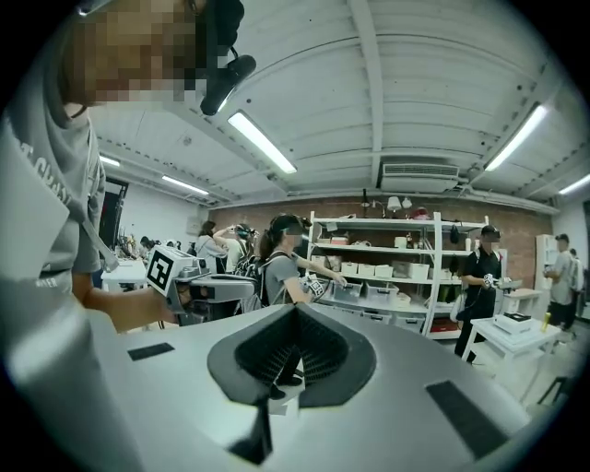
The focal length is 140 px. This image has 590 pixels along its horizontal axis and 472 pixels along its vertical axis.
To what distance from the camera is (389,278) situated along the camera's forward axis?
1609 mm

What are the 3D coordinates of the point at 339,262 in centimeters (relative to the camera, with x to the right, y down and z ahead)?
(55.5, 29.9, 180.9)

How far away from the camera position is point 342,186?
2.66m

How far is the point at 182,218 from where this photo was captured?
4.08 meters

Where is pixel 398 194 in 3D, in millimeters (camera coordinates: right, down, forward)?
(1691, -774, 1991)

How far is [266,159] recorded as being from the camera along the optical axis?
2481mm

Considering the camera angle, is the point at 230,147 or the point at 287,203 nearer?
the point at 230,147

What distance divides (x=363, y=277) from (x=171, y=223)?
563.8 cm

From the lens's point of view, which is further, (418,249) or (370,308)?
(370,308)

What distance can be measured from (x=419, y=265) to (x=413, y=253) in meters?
0.35

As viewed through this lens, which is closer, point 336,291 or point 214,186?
point 336,291

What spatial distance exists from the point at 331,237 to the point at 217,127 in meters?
2.45

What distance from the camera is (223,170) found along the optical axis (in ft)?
9.27

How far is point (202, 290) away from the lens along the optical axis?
7.09 inches

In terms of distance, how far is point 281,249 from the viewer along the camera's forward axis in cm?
84.1

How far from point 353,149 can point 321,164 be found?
675 mm

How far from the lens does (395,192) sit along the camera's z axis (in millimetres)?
2083

